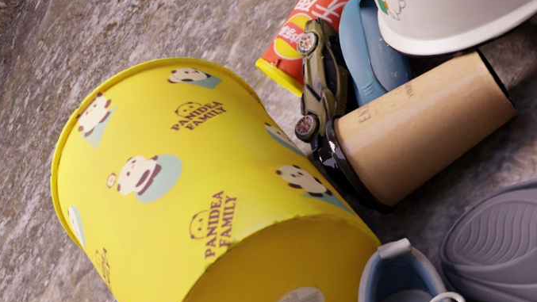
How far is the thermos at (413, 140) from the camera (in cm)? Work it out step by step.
Edge pixels: (335, 183), (492, 68)
Real span across the view ≈ 15.4 cm
Apparent span = √((492 − 335)² + (183 − 68)²) = 195 px
Focal length ≈ 730 px
Depth = focal length × real span / apparent span = 730 × 15.4 / 195 = 57.7 cm
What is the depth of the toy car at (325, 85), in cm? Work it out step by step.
Edge pixels: (319, 18), (316, 151)
Real span across the view ≈ 12.4 cm
Apparent span = √((319 − 316)² + (151 − 18)²) = 133 px
Depth = focal length × real span / apparent span = 730 × 12.4 / 133 = 68.1 cm
